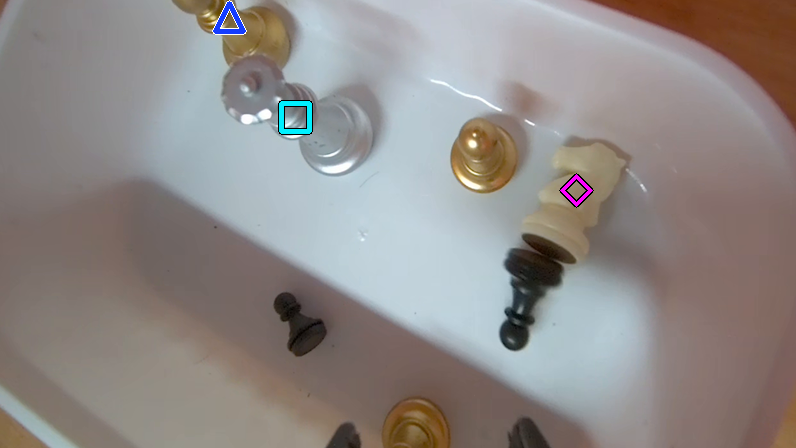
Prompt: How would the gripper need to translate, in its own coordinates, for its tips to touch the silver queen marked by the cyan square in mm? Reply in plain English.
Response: Move 46 mm left, 48 mm up and 71 mm forward.

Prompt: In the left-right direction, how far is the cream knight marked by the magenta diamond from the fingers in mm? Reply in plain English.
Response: Estimate: 47 mm right.

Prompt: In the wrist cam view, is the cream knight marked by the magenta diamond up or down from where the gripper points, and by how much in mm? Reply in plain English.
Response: Offset is 22 mm up.

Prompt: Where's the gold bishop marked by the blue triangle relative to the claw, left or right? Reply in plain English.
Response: From what I can see, left.

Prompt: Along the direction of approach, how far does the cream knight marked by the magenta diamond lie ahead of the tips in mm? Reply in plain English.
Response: 75 mm in the pointing direction.

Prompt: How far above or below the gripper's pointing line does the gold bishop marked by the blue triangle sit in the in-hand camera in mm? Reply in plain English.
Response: Move 72 mm up.

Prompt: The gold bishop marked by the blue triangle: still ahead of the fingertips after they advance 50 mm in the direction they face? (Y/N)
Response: Y

